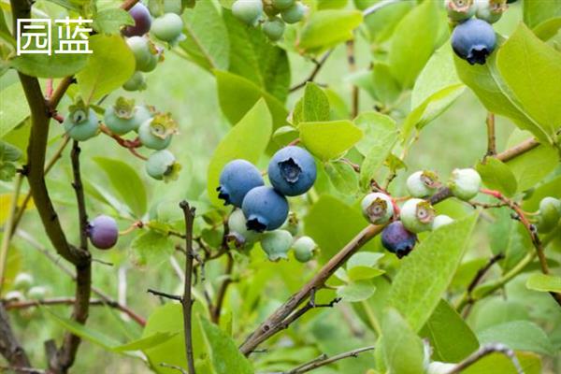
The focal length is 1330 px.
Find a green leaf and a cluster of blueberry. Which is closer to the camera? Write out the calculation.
Green leaf: at (430, 271), depth: about 34.3 cm
Cluster of blueberry: at (416, 208), depth: about 39.5 cm
Compare the depths: 34.3 < 39.5
Closer to the camera: green leaf
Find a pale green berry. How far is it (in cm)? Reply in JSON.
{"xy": [377, 208], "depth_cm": 39.6}
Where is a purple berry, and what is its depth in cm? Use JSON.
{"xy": [397, 239], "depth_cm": 40.3}
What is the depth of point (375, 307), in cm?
49.7
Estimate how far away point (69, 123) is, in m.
0.424
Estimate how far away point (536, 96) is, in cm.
40.8
